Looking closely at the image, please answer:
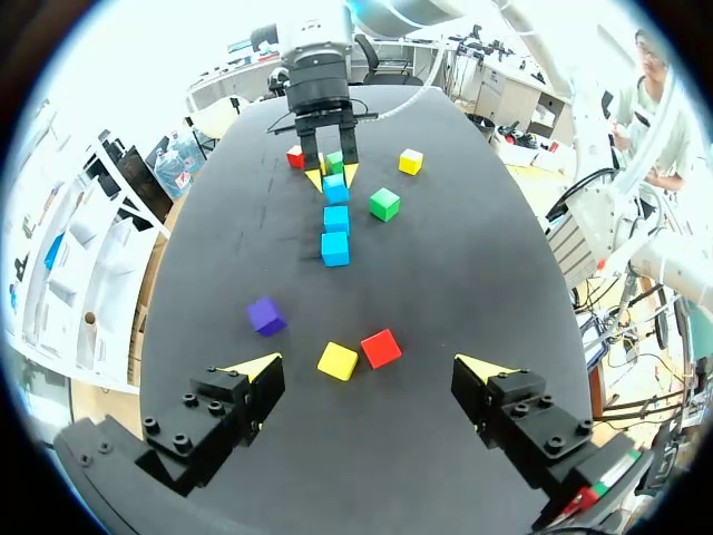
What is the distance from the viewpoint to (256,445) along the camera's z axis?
191 millimetres

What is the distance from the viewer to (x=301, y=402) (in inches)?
8.60

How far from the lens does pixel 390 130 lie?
17.46 inches

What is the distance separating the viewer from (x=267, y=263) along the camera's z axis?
298 millimetres

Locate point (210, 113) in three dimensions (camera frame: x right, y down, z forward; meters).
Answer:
(-1.055, -1.071, 1.031)

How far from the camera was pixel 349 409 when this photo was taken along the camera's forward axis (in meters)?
0.216

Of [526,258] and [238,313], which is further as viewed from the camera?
[526,258]

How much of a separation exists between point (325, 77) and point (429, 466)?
1.393 ft

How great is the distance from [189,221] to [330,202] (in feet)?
0.934

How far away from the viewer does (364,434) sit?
20.3 cm

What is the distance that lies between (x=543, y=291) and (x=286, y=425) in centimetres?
37.2

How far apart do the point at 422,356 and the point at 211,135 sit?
1914 mm

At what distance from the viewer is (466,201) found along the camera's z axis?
34.2 cm

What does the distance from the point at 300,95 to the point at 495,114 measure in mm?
1993

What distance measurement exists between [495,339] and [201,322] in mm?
381

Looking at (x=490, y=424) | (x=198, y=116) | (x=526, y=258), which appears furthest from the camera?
(x=198, y=116)

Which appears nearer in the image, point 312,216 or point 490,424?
point 490,424

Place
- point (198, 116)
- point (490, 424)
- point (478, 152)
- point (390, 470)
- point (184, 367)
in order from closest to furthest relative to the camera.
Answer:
point (490, 424) < point (390, 470) < point (184, 367) < point (478, 152) < point (198, 116)

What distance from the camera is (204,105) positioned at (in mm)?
1864

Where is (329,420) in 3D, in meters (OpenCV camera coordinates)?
(-0.040, 0.156, 0.210)

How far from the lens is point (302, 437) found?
199 millimetres

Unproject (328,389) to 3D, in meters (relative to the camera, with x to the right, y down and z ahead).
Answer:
(-0.042, 0.125, 0.226)

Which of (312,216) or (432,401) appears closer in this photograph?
(432,401)
